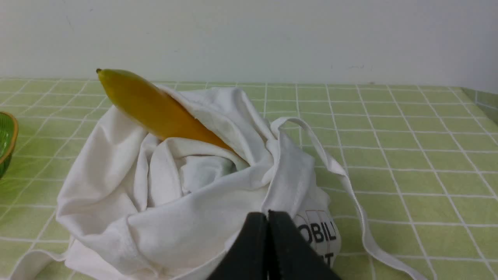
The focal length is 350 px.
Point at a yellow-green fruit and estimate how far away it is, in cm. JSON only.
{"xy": [146, 103], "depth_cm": 28.1}
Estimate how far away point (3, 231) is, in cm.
30.0
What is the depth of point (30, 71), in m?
0.572
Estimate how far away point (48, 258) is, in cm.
27.8
